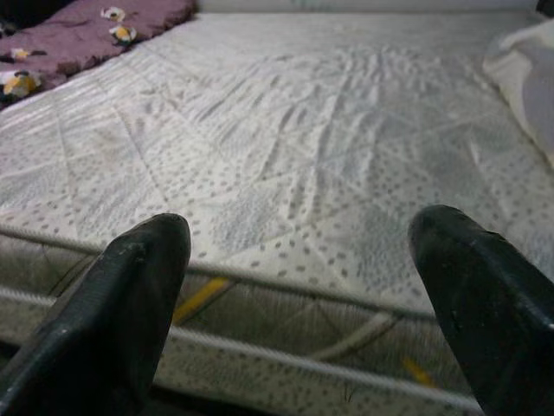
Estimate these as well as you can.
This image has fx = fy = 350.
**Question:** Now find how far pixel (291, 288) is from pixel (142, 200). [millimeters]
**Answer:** 216 mm

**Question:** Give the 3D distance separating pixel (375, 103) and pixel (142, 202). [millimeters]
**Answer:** 424 mm

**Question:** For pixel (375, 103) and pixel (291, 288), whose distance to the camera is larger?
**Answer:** pixel (375, 103)

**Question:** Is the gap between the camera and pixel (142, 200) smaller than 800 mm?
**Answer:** yes

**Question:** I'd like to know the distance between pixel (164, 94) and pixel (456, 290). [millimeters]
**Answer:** 717 mm

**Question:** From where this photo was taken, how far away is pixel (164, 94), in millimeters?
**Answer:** 697 mm

